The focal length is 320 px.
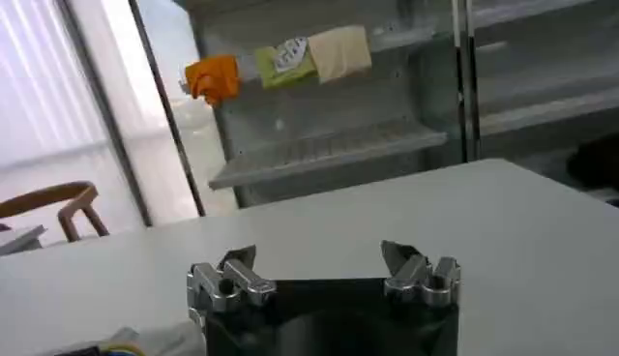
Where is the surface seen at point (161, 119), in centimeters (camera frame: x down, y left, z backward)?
(-36.0, 84.7, -177.5)

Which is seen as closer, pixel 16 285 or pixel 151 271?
pixel 151 271

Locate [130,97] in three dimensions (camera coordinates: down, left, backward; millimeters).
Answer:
(-479, 1009, -1751)

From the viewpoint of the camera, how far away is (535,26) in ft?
4.460

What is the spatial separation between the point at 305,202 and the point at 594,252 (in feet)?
1.426

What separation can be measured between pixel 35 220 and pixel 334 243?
2.238 meters

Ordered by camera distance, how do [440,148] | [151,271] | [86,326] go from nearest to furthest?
[86,326] → [151,271] → [440,148]

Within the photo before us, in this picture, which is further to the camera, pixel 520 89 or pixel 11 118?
pixel 11 118

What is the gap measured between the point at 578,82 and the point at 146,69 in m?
2.100

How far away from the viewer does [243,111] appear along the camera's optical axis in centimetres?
151.5

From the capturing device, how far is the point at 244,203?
63.62 inches

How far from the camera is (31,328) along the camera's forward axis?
41.5cm

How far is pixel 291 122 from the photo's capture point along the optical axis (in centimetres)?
152.6

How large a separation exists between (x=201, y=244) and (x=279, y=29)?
1.197m

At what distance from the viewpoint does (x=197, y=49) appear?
1481 millimetres

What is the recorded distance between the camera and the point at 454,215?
1.503 feet

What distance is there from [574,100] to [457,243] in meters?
1.195

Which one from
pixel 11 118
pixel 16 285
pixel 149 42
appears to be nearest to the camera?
pixel 16 285

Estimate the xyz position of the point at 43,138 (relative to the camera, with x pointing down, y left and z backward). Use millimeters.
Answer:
(-265, 1578, -1850)

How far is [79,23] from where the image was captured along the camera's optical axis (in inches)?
65.02

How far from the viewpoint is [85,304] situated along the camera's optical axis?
444 millimetres

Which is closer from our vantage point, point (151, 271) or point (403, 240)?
point (403, 240)

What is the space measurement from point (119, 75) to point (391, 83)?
1.437m
